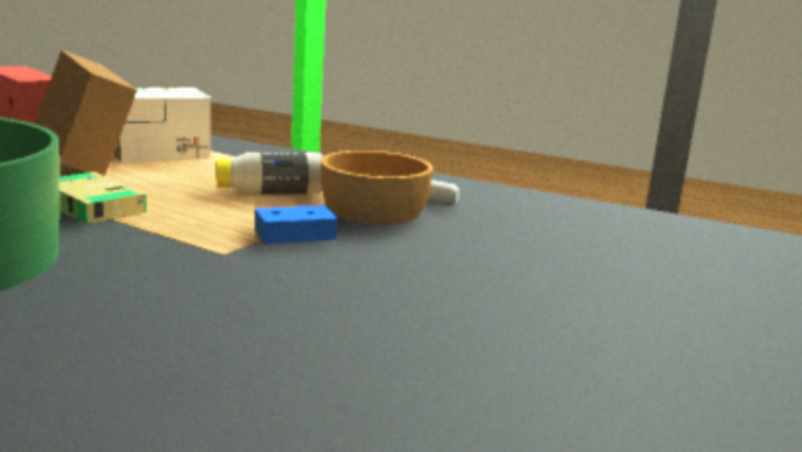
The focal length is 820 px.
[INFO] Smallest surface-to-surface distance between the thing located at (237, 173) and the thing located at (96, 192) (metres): 0.081m
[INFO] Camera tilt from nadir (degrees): 72°
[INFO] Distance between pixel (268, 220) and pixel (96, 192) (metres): 0.166m
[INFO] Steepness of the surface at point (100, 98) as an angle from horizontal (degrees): 90°
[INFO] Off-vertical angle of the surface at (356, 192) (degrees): 5°
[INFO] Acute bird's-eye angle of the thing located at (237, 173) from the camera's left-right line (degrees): 16°
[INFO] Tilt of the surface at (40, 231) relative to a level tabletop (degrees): 86°
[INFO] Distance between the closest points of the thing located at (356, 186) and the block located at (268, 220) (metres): 0.025m
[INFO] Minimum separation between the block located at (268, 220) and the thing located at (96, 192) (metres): 0.106m
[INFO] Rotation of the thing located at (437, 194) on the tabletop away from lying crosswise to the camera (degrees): 21°
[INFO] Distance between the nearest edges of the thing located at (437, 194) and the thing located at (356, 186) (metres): 0.010m
